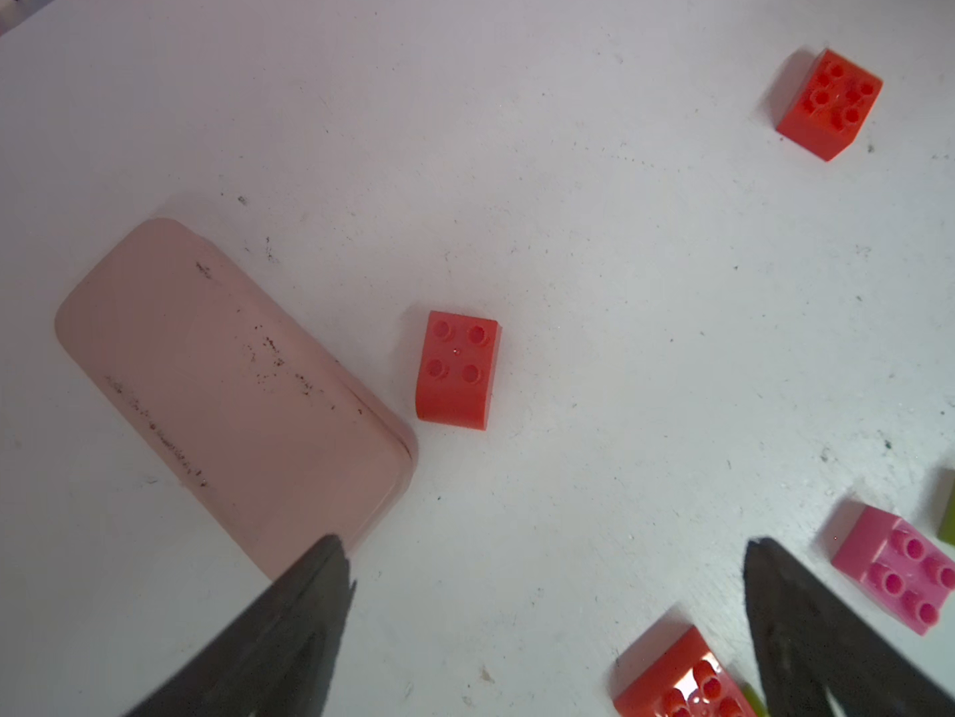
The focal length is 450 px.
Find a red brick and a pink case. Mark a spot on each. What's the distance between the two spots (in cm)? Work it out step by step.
Red brick: pixel (459, 370), depth ≈ 19.8 cm
Pink case: pixel (230, 393), depth ≈ 18.4 cm
Gap across the image ≈ 9.2 cm
Depth gap = 19.8 − 18.4 = 1.4 cm
Total distance = √(gap across the image² + depth gap²) = √(9.2² + 1.4²) = 9.3 cm
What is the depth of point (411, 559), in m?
0.204
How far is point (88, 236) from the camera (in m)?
0.230
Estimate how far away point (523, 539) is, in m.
0.206
